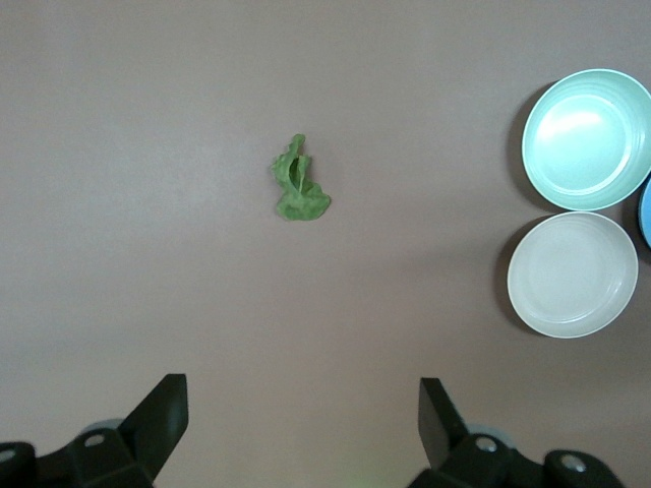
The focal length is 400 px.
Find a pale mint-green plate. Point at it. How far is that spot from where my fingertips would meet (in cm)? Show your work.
Where the fingertips would meet: pixel (303, 397), depth ≈ 16.4 cm
Pale mint-green plate: pixel (586, 144), depth ≈ 57.9 cm
Forward = object depth − fingertip depth = 57.9 − 16.4 = 41.5 cm
Right of the fingertips ≈ 39.2 cm
Down from the fingertips ≈ -21.6 cm
Distance = √(forward² + right² + down²) = √(41.5² + 39.2² + (-21.6)²) = 61.0 cm
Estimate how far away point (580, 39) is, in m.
0.563
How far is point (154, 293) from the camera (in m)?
0.623
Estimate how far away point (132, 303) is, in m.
0.626
